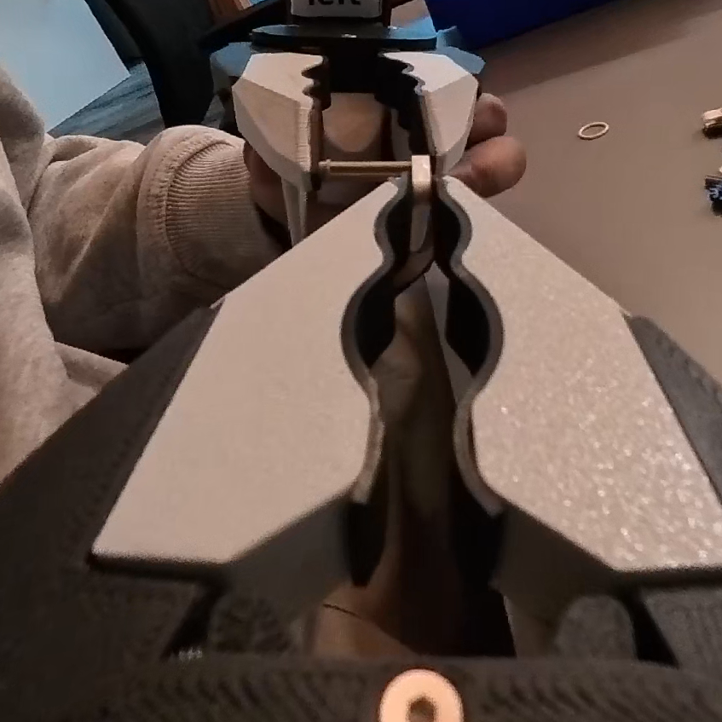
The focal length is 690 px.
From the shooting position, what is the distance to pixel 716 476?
7.2 cm

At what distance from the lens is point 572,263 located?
11.13 inches

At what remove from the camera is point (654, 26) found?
0.418m

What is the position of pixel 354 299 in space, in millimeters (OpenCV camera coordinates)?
(0, -10, 97)

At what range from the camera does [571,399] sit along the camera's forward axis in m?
0.081

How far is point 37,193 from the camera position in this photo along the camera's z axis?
0.383 m

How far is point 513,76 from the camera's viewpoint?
0.449 metres

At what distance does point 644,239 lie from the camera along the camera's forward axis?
0.276 meters

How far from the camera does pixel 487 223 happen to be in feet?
0.365

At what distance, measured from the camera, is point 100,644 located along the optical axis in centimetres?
6.5

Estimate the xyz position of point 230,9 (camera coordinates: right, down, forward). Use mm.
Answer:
(-345, -961, 1756)
